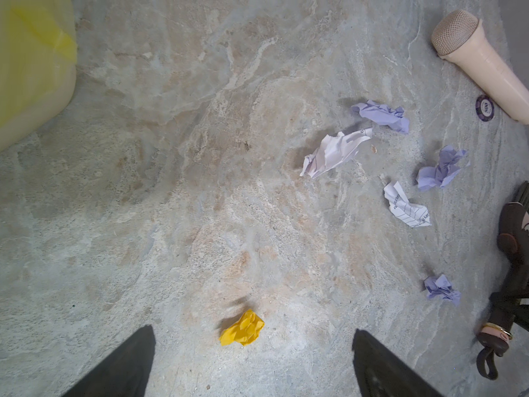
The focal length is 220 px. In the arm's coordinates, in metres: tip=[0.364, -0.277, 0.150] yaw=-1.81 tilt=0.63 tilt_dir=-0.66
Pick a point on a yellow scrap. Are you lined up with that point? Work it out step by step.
Yellow scrap: at (242, 327)
Where the gripper would land if it went straight down: (211, 279)
Gap right in the picture ≈ 0.029 m
Gap up in the picture ≈ -0.041 m
Picture right, in the arm's axes = (cos(yaw), sin(yaw)) = (cos(-1.81), sin(-1.81)) = (-0.237, -0.972)
Picture up, in the arm's axes = (-sin(yaw), cos(yaw)) = (0.972, -0.237)
Move = gap right × picture right + gap up × picture up = 0.029 × (-0.237, -0.972) + (-0.041) × (0.972, -0.237) = (-0.047, -0.018) m
Target = tip + move = (0.364, -0.277) + (-0.047, -0.018) = (0.317, -0.295) m
Length of the move = √((-0.047)² + (-0.018)²) = 0.050 m
Lined up (within 0.02 m)? 0.050 ≥ 0.02, so no
